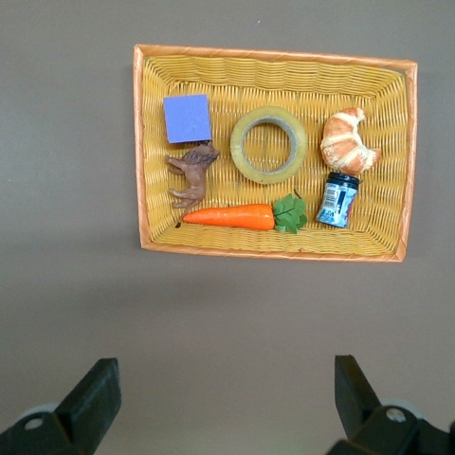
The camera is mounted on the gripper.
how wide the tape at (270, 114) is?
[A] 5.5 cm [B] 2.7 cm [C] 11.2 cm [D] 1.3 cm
C
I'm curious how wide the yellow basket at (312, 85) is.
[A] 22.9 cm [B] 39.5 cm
B
